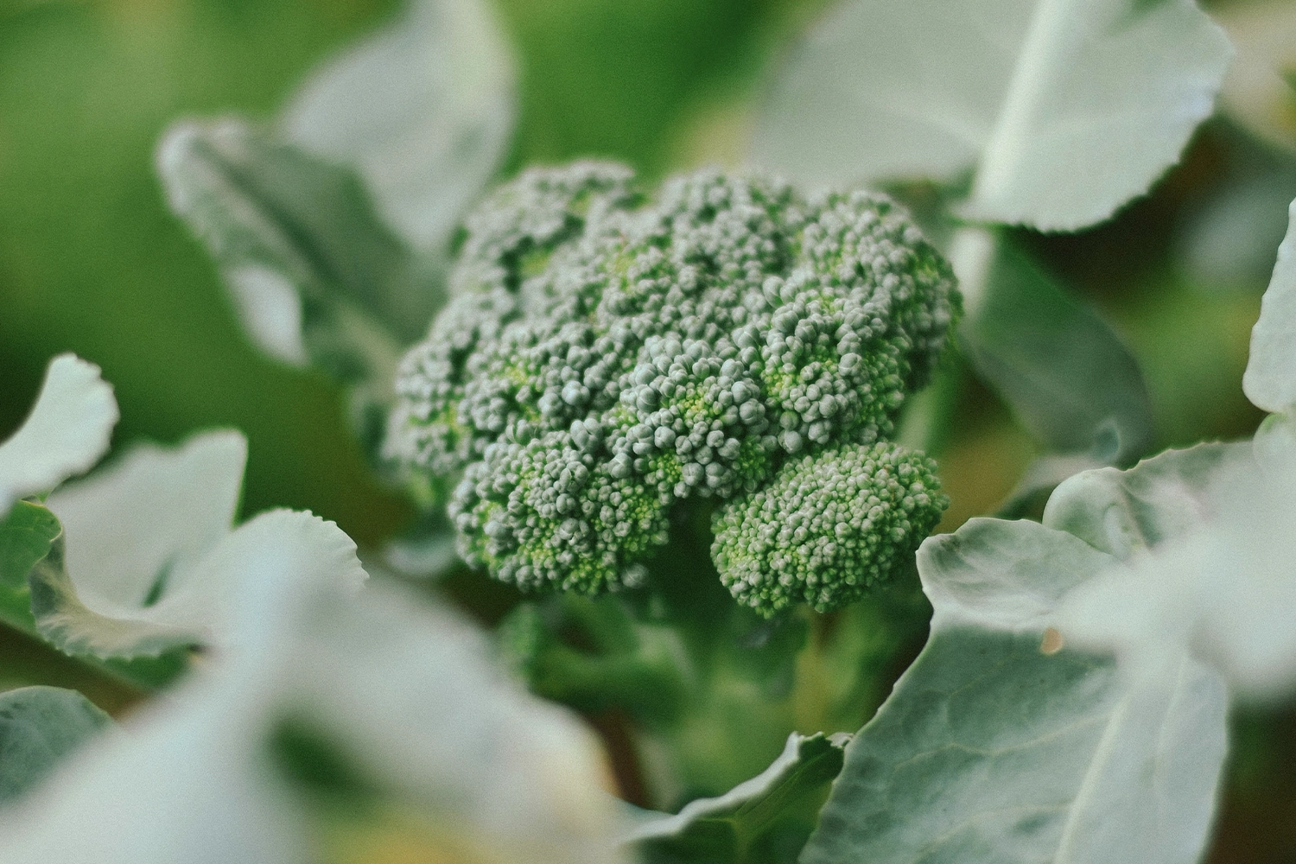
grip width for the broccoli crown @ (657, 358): 0.104 m
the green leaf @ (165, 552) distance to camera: 0.283 m
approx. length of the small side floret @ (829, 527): 0.039 m
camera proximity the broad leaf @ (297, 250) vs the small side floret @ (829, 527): the small side floret
